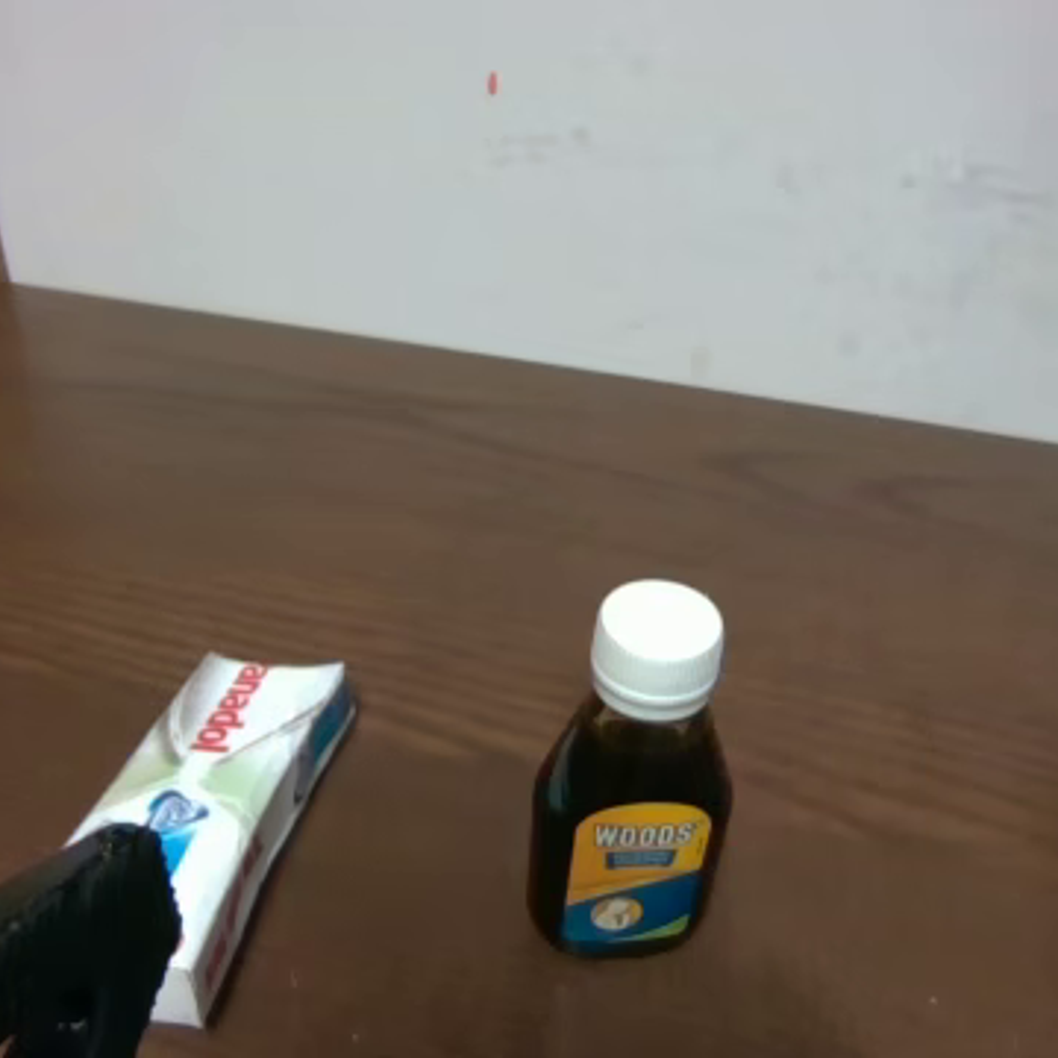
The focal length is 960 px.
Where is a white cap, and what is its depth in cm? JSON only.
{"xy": [659, 618], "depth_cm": 22.1}
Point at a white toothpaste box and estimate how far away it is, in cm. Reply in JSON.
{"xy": [221, 774], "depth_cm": 27.3}
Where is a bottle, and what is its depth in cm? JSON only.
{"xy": [633, 794], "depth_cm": 23.2}
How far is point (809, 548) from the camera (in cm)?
46.2
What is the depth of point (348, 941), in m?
0.266
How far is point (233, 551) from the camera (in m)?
0.419
